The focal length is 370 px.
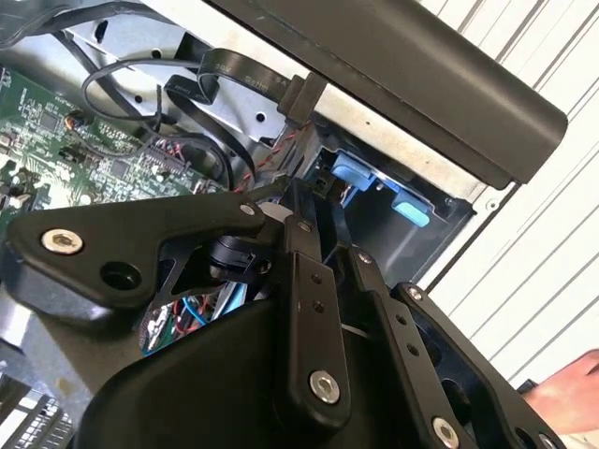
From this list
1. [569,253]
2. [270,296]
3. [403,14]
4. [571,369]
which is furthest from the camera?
[571,369]

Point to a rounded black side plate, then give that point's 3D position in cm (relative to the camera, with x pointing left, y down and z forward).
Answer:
(122,253), at (3.5, 0.6, 7.3)

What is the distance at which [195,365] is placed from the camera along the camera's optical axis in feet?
0.217

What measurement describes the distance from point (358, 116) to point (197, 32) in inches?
2.45

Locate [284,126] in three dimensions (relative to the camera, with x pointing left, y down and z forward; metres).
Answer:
(0.007, -0.053, 0.204)

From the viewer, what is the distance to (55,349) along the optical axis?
0.204 ft

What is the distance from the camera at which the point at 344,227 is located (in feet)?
0.480

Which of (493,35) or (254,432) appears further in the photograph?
(493,35)

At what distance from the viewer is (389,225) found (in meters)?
0.219

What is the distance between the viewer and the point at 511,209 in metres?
0.324

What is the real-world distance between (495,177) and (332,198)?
0.213 feet

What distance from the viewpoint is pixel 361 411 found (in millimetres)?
73

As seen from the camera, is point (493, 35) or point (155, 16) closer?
point (155, 16)

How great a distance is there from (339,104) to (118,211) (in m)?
0.084

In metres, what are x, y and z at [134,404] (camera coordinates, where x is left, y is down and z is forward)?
(0.025, 0.027, 0.055)

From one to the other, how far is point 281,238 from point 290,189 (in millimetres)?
42

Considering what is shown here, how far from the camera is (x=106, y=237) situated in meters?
0.075

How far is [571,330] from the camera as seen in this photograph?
38.0cm
